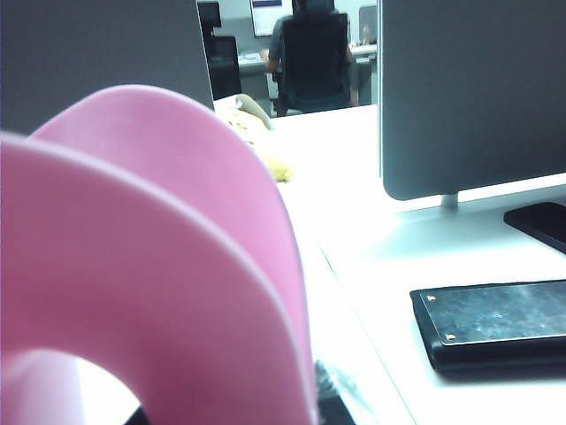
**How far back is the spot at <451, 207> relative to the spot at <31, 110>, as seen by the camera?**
134 millimetres

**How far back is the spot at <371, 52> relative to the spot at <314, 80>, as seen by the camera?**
478 millimetres

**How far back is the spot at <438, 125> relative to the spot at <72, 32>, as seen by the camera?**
101 millimetres

